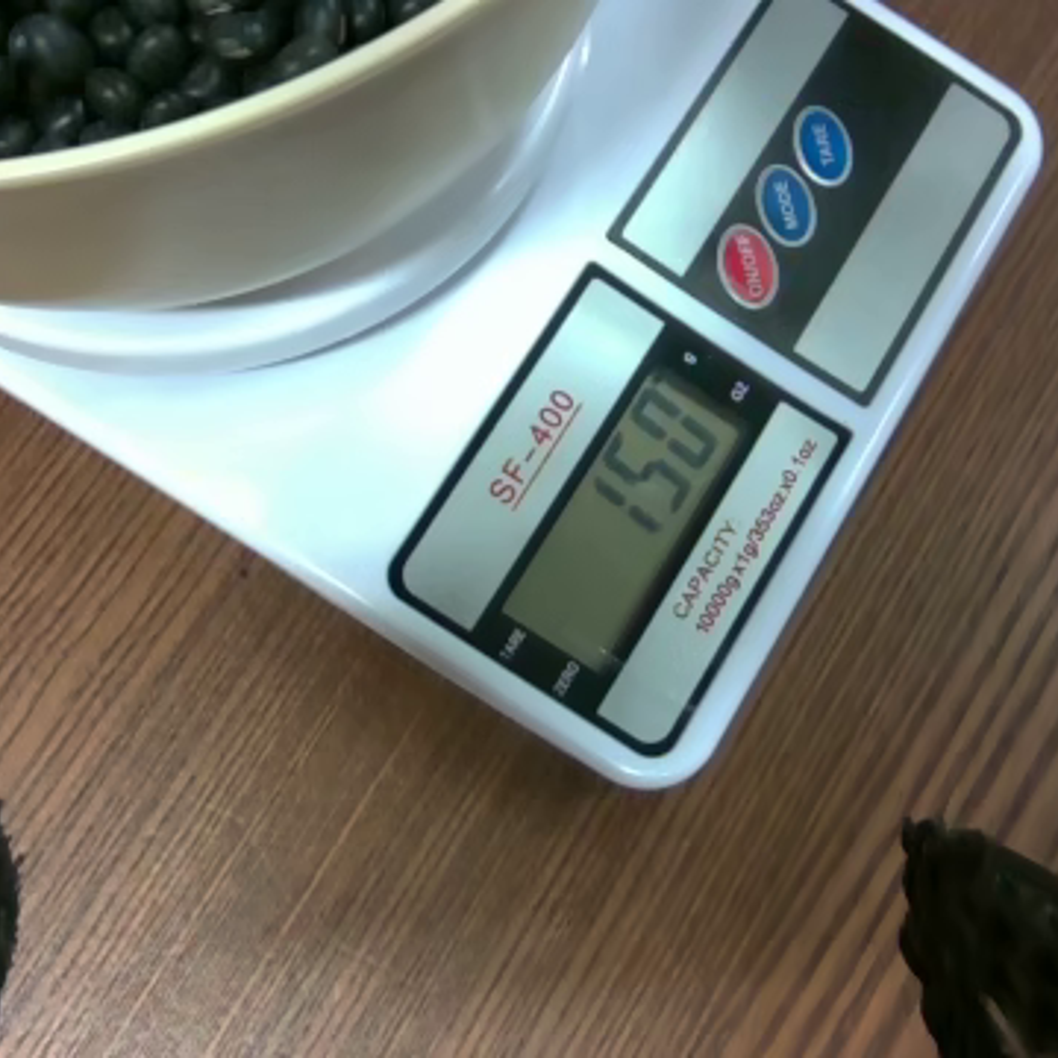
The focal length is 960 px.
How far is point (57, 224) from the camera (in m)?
0.091
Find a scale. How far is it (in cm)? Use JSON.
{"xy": [533, 424], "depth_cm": 16.3}
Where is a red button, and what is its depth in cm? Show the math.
Position in the image: (750, 265)
Edge pixels: (749, 227), (749, 307)
Span in pixels = 307 − 227 = 80 px
Actual span ≈ 1.5 cm
Distance from the camera = focal length × actual span ÷ span in pixels = 960 × 1.5 ÷ 80 = 18.0 cm
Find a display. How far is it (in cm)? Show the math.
Position in the image: (633, 512)
Edge pixels: (553, 645), (706, 398)
Span in pixels = √((706 − 553)² + (645 − 398)²) = 291 px
Actual span ≈ 5.1 cm
Distance from the camera = focal length × actual span ÷ span in pixels = 960 × 5.1 ÷ 291 = 16.8 cm
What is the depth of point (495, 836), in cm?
17.1
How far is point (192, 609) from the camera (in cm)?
17.9
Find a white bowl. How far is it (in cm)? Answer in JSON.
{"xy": [163, 218], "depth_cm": 9.5}
